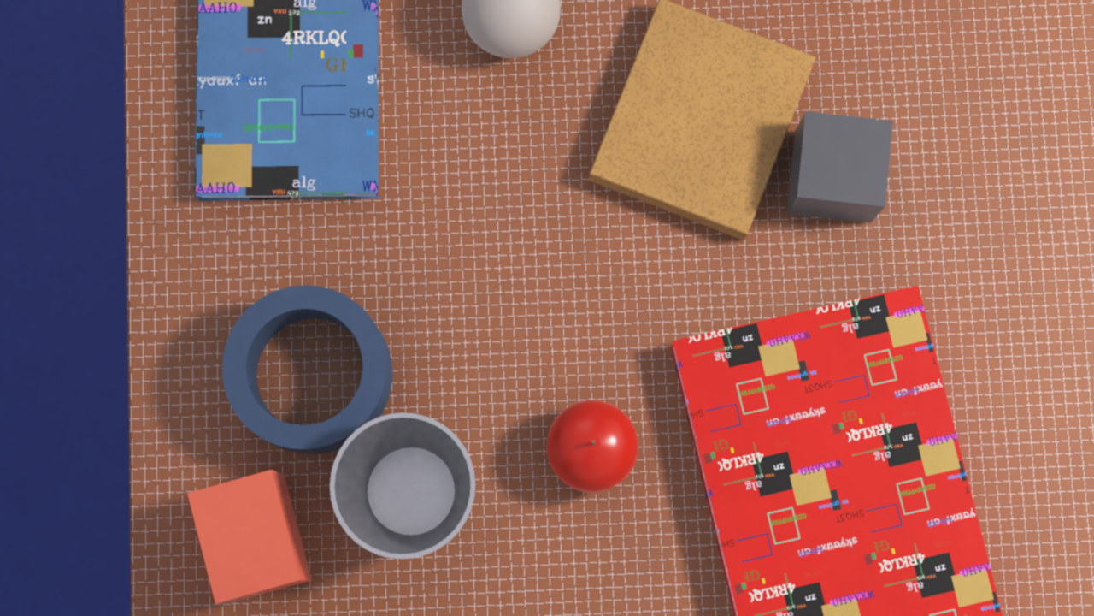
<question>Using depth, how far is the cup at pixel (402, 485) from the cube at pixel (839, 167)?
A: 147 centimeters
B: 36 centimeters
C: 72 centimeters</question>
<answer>B</answer>
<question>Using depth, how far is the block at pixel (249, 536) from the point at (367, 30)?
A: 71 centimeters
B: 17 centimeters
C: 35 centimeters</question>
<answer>C</answer>
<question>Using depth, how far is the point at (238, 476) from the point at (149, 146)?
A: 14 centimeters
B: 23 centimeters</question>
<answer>B</answer>
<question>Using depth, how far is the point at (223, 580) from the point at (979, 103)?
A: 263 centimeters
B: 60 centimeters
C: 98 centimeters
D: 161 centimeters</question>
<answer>B</answer>
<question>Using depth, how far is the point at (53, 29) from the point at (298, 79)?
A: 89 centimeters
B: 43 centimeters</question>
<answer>A</answer>
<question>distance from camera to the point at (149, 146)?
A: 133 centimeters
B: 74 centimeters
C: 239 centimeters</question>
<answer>A</answer>
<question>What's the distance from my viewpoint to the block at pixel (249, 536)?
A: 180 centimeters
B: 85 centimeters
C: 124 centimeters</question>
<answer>C</answer>
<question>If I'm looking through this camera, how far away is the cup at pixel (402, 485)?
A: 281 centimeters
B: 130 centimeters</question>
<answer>B</answer>
